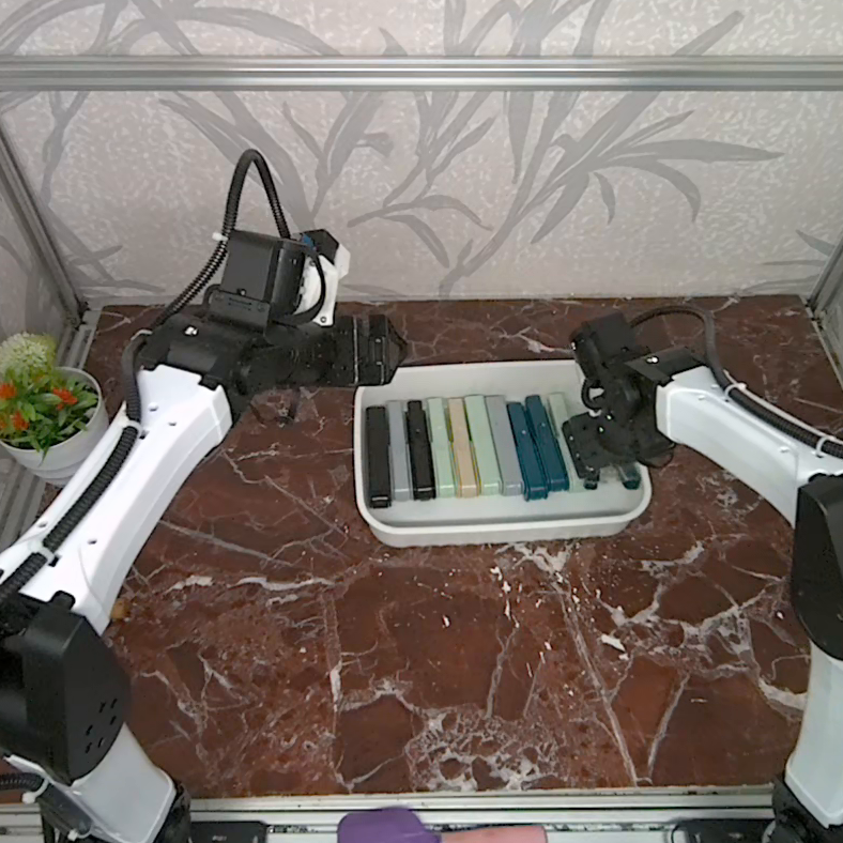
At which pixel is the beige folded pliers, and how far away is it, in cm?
(466, 479), 99.1 cm
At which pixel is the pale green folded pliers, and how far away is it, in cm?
(477, 410), 106.0 cm
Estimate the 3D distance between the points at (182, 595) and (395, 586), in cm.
25.1
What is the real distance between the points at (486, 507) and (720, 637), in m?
0.305
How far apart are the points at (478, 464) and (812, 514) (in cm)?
51.9
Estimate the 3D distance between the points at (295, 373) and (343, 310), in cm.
55.6
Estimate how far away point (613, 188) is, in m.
1.123
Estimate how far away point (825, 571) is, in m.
0.524
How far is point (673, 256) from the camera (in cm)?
121.6
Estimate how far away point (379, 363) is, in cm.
72.6
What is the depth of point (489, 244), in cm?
119.9
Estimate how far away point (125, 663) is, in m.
0.881
